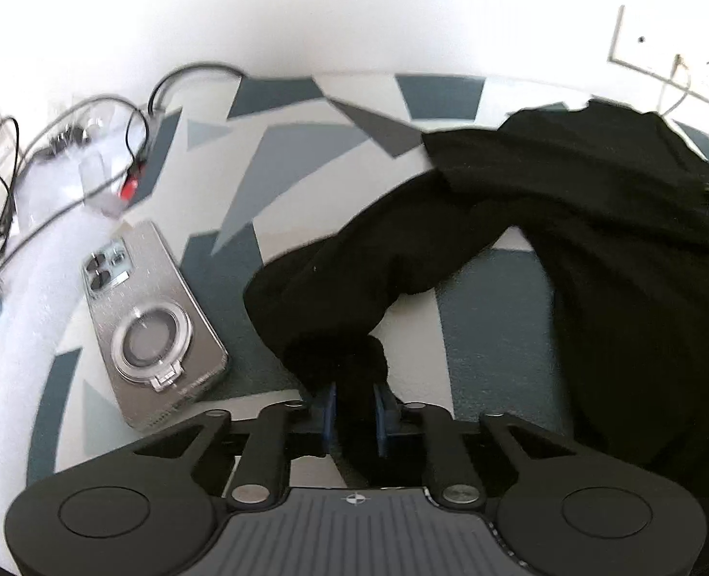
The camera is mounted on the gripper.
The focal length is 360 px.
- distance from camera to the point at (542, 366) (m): 0.181
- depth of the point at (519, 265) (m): 0.217
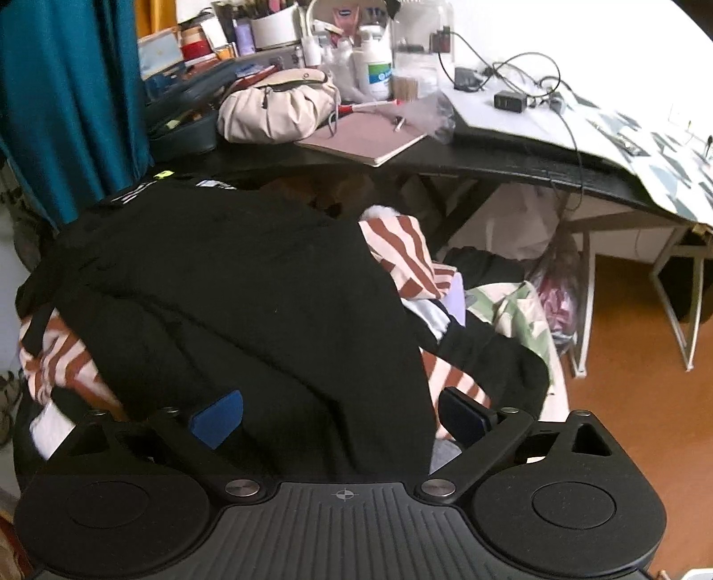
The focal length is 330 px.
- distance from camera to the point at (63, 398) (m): 0.200
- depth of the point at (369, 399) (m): 0.249
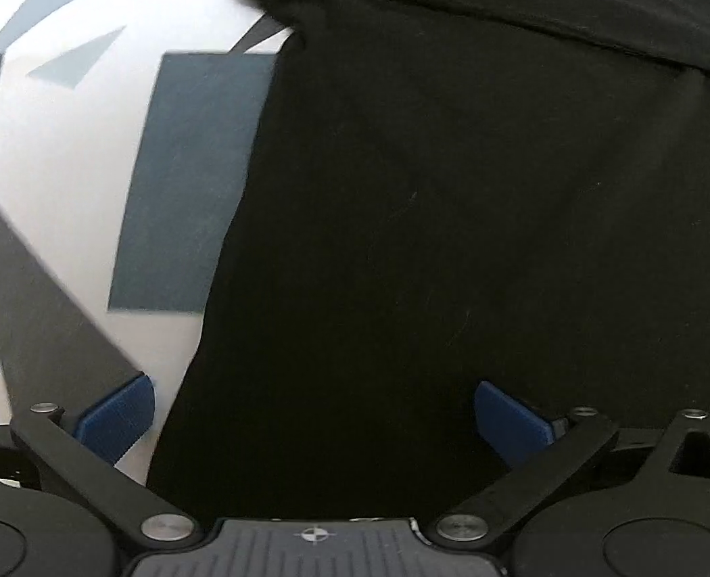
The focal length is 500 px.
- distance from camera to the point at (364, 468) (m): 0.146
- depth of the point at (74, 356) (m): 0.155
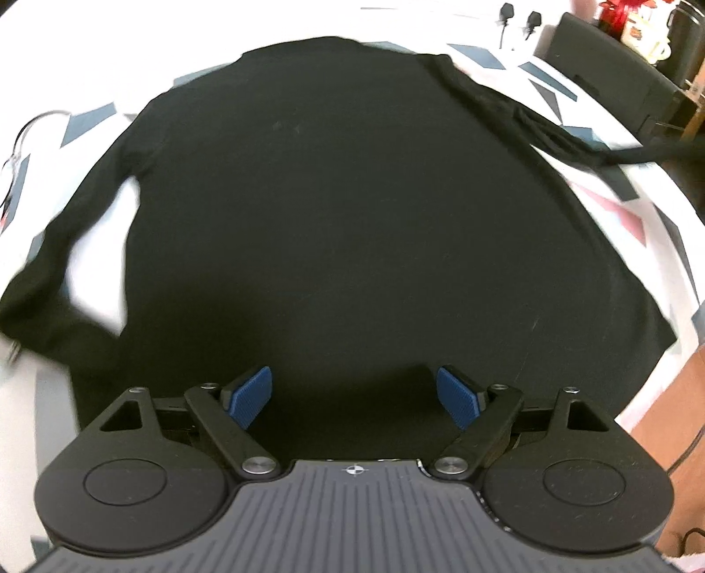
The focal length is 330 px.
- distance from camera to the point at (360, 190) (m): 0.241
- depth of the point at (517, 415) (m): 0.083
